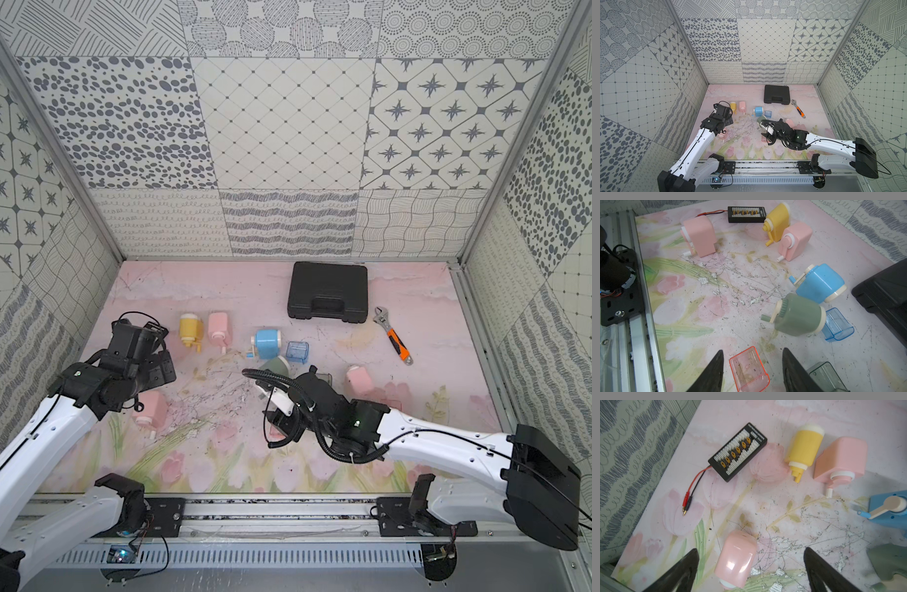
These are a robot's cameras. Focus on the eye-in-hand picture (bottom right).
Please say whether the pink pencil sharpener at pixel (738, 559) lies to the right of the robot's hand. no
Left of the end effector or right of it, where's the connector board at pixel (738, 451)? left
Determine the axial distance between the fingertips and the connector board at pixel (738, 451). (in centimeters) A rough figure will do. ~21cm
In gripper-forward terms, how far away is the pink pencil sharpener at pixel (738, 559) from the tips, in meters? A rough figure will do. ~0.04m
